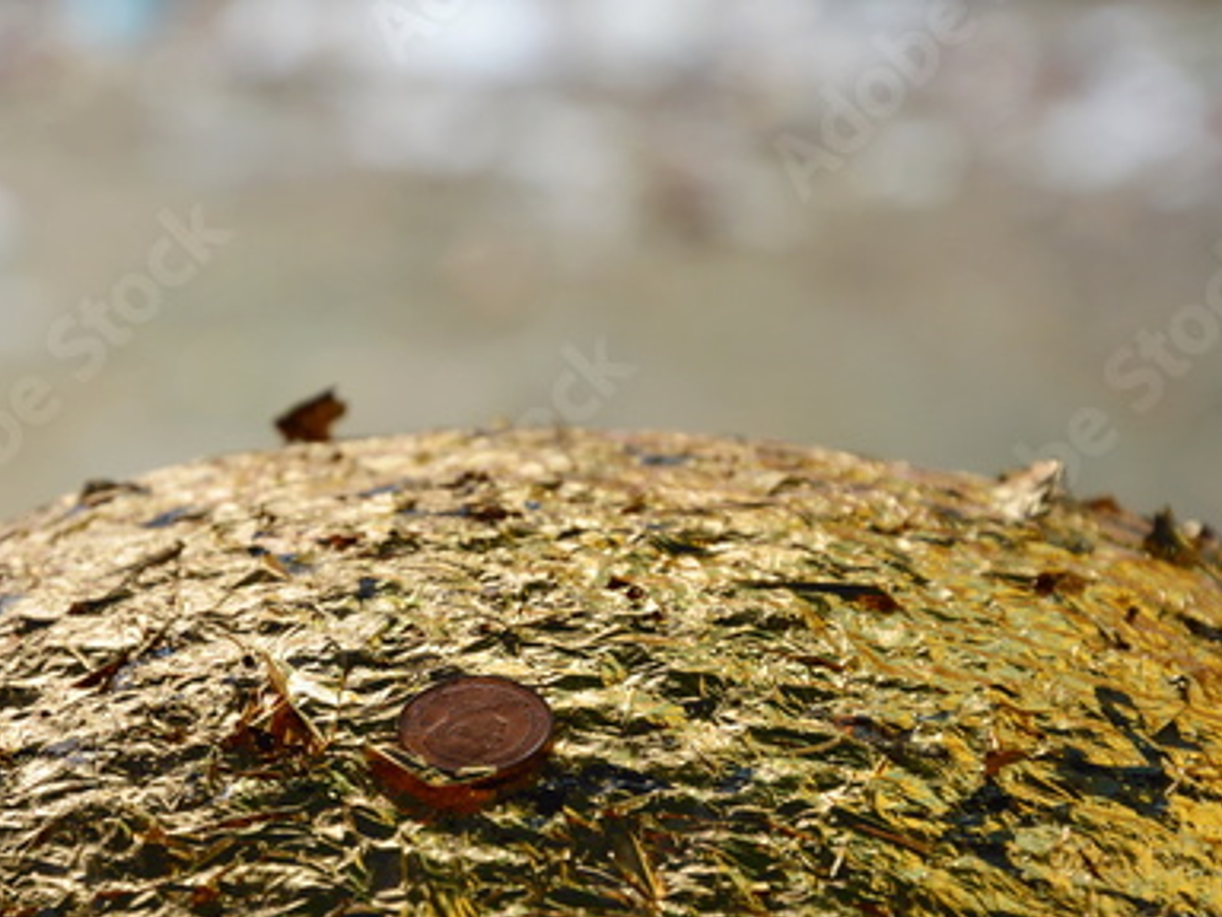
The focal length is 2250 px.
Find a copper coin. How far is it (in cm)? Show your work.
Pixel: (475, 724)
Opposite edges: (402, 727), (548, 721)
Span in the image = sqrt((548 - 402)**2 + (727 - 721)**2) = 146 px
Real span ~ 1.7 cm
Distance from the camera = focal length * real span / span in the image = 2250 * 1.7 / 146 = 26.2 cm
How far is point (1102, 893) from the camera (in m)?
0.25
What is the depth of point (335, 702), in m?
0.27
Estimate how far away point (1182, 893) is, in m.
0.25
